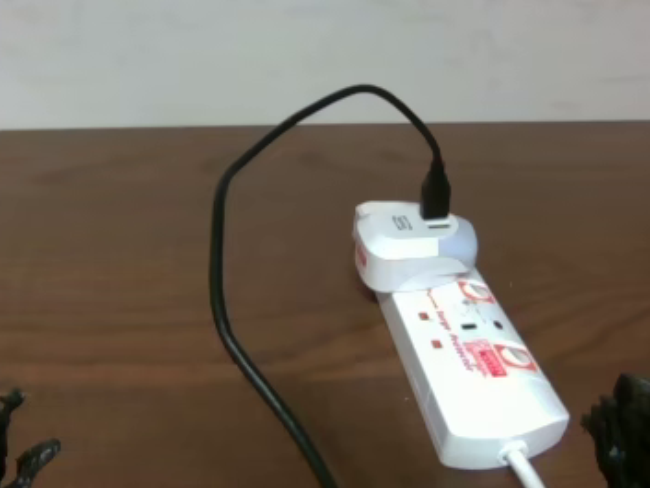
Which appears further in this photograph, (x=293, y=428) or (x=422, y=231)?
(x=422, y=231)

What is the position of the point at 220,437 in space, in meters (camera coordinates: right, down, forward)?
(-0.050, 0.092, 0.286)

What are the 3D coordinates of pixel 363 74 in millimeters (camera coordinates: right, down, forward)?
(38, -171, 598)

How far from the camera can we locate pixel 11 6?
1.670ft

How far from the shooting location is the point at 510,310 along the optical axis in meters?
0.381

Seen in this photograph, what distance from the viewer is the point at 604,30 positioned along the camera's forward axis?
0.613 m

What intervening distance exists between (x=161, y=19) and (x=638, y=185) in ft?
1.485

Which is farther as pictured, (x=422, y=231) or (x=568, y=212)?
(x=568, y=212)

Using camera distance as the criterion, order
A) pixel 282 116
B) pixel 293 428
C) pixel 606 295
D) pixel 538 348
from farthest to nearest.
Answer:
pixel 282 116
pixel 606 295
pixel 538 348
pixel 293 428

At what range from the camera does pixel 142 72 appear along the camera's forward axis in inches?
22.06

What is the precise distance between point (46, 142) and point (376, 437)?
1.419 feet

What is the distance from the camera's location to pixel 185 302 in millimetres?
366

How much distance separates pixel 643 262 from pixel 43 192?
0.460 m

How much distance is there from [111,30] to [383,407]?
16.79 inches

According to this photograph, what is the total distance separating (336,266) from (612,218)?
0.773 feet

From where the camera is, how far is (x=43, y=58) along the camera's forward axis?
0.537m

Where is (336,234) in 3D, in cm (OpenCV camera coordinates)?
(0.7, -0.7, 43.8)

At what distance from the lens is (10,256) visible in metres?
0.396

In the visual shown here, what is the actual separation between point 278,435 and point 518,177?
347 mm

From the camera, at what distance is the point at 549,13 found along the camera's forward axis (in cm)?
59.4

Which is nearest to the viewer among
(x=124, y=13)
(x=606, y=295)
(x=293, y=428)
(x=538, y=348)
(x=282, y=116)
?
(x=293, y=428)

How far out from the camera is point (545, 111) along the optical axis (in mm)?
655

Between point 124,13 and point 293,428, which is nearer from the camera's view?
point 293,428
